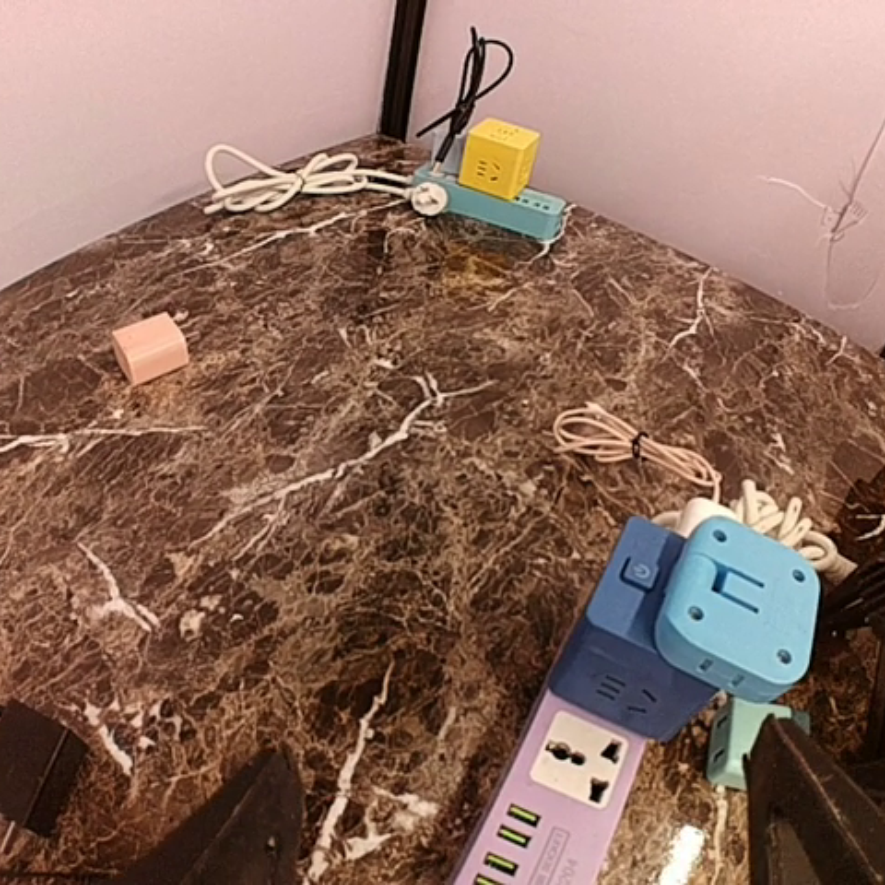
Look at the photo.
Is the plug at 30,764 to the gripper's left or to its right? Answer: Left, judging by the image.
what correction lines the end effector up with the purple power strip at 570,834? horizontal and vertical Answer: Move the gripper 2.9 centimetres right and 13.4 centimetres down.
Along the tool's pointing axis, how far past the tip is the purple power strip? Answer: I'd say 6.9 centimetres.
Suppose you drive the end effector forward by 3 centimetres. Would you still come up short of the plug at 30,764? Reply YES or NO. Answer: YES
